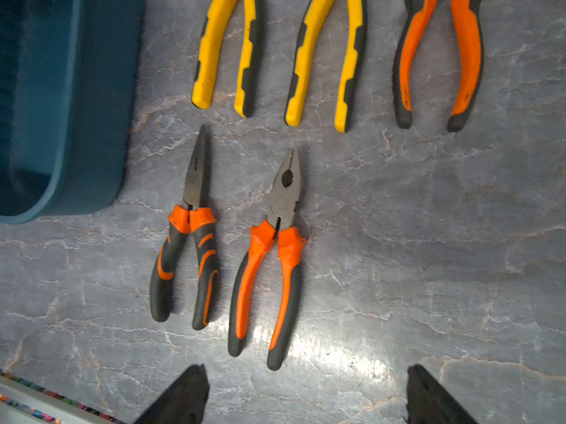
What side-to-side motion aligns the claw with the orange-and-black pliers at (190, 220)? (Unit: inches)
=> left: 3.7
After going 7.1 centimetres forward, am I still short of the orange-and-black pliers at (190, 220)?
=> yes
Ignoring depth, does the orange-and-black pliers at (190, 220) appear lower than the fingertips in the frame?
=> no
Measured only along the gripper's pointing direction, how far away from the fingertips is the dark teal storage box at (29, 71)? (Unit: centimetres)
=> 24.2
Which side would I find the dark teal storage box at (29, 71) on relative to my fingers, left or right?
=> left
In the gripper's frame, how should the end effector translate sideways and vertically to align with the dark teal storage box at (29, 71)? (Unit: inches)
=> left: 11.0 and up: 4.0
